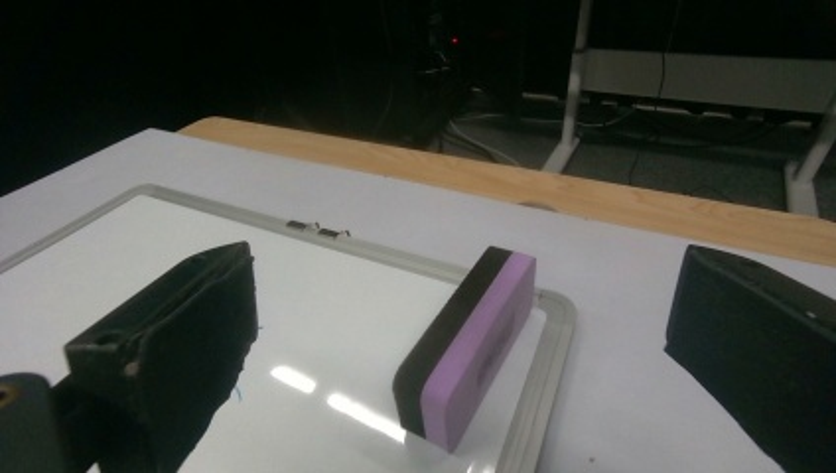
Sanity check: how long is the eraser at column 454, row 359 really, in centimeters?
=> 11.0 cm
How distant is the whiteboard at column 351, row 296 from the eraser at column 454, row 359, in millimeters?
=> 123 mm
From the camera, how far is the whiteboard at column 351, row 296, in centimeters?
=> 30.0 cm
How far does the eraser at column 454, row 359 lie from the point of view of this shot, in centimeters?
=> 19.5 cm
